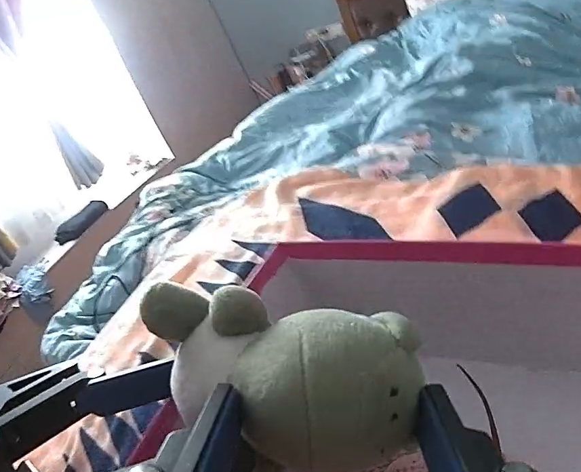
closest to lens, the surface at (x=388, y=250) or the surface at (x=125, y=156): The surface at (x=388, y=250).
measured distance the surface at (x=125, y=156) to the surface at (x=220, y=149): 134 cm.
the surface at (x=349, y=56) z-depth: 165 cm.
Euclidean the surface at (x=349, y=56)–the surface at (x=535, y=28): 79 cm.
